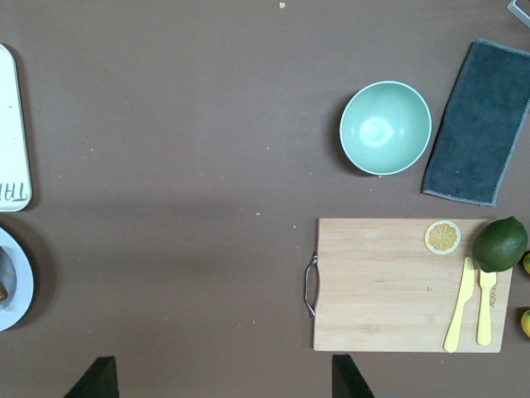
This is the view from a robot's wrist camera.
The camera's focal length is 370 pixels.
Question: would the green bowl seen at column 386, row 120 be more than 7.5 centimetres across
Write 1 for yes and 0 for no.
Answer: 1

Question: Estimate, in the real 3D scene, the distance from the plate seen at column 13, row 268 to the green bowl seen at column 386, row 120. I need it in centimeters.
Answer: 65.9 centimetres

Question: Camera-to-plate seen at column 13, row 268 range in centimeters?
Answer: 61.5 centimetres

